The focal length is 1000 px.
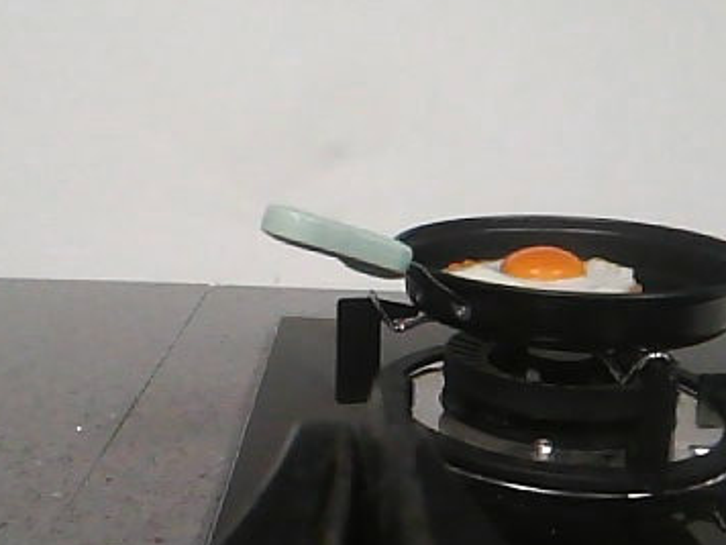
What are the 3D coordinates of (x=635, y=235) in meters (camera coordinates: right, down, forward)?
(0.143, -0.019, 0.526)

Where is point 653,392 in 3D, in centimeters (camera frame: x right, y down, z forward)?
(11.6, 4.8, 40.0)

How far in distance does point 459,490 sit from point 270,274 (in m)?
0.67

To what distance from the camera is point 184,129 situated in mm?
733

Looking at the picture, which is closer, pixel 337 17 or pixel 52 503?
pixel 52 503

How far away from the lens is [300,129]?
0.73 metres

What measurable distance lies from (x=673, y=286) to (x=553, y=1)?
11.60 inches

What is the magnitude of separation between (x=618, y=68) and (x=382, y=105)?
173mm

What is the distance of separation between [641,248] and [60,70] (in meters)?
0.43

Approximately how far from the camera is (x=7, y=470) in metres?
0.43

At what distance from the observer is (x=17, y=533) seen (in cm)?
37.6

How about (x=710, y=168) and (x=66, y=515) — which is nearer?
(x=66, y=515)

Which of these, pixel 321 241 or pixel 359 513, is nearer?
pixel 359 513

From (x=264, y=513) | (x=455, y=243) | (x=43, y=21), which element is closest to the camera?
(x=264, y=513)

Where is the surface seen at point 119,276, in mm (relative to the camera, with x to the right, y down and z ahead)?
(-185, 3, 762)

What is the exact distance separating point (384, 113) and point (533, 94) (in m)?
0.11

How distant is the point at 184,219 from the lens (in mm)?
751

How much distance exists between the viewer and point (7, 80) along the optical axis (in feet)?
2.37

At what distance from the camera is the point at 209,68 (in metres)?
0.72

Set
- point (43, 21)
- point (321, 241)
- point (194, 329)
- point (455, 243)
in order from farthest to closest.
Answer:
point (43, 21)
point (194, 329)
point (455, 243)
point (321, 241)

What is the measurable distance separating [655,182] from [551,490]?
15.79 inches

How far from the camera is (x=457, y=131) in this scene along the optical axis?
73.5 cm

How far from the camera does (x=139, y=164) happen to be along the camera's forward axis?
2.427ft
